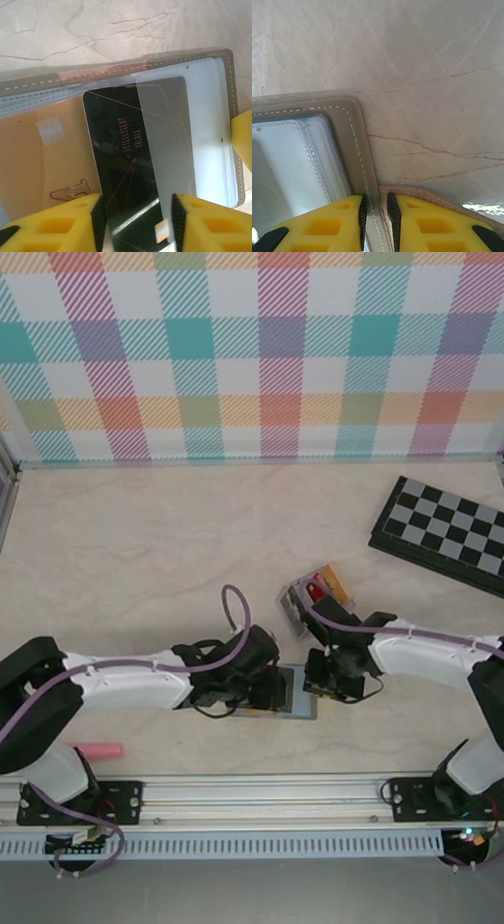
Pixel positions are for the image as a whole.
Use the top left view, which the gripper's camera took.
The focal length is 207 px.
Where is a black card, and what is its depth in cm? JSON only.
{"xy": [122, 173], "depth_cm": 9.5}
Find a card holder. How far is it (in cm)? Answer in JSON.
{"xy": [206, 100], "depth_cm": 11.4}
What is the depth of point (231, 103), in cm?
12.8
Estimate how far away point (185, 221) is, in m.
0.07
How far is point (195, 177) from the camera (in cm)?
11.6
